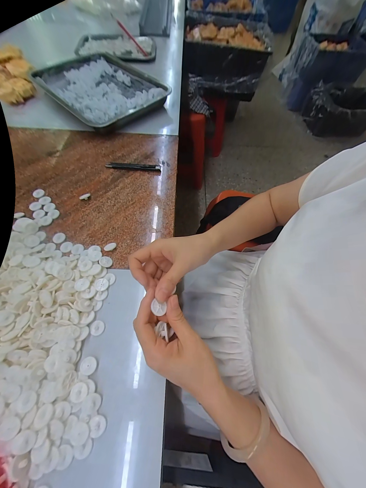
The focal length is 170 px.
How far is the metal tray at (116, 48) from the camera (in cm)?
71.0
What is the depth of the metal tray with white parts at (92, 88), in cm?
54.5
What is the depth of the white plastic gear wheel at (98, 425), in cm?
21.8
